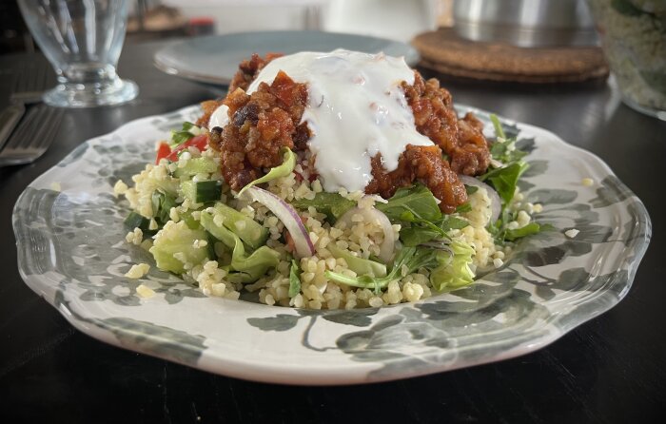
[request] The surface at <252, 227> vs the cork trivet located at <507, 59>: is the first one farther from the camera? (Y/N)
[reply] N
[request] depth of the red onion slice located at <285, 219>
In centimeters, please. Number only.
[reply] 47
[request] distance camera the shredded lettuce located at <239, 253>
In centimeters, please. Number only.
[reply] 47
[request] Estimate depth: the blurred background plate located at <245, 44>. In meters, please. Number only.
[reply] 0.91
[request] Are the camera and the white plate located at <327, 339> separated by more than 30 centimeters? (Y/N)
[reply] Y
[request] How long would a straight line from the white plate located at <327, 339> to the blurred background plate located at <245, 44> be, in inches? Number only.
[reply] 22
